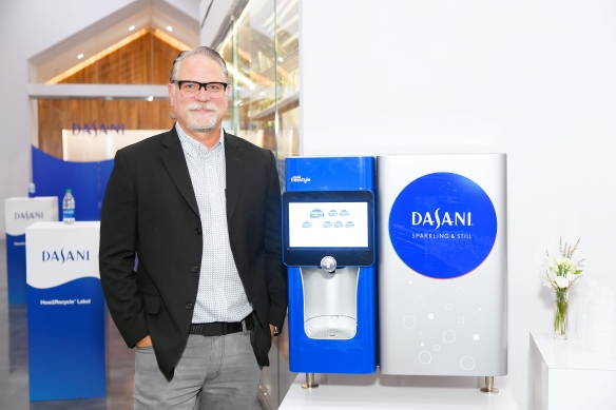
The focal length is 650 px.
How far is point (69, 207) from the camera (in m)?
4.512
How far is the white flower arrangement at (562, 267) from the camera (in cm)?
204.1
